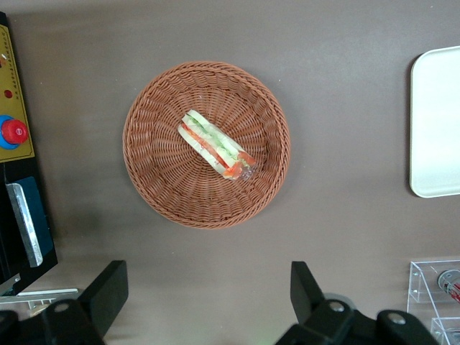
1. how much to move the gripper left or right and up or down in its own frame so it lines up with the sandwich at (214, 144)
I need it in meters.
left by 0.013 m, up by 0.055 m
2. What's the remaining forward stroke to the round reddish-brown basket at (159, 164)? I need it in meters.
about 0.383 m
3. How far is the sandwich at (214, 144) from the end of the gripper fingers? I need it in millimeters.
about 292 mm
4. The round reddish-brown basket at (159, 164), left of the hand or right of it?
left
